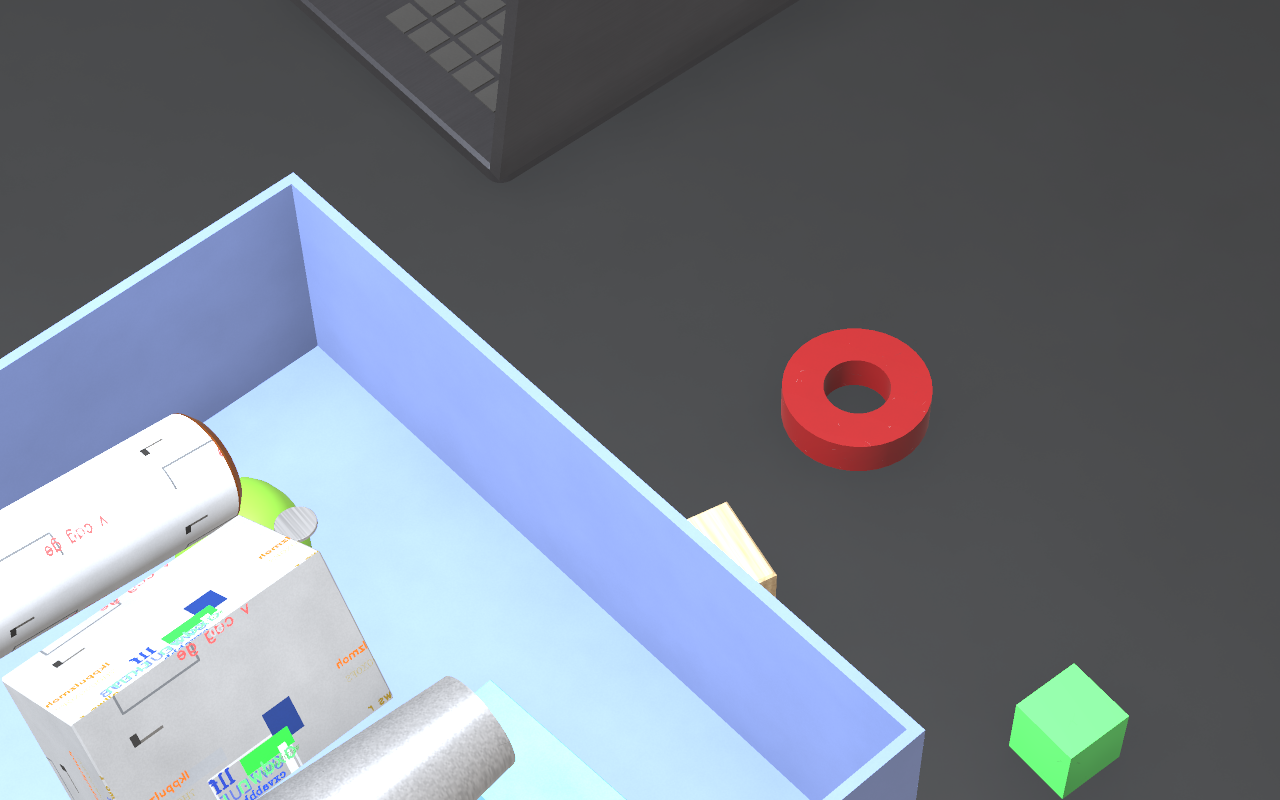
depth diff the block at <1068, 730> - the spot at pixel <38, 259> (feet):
-0.7
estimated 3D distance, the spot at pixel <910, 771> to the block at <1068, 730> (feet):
0.4
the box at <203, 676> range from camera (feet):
3.6
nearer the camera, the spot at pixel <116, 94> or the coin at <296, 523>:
coin at <296, 523>
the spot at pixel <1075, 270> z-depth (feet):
4.6
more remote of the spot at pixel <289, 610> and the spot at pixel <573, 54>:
spot at pixel <573, 54>
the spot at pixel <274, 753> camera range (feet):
3.7
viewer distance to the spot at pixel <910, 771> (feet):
3.6
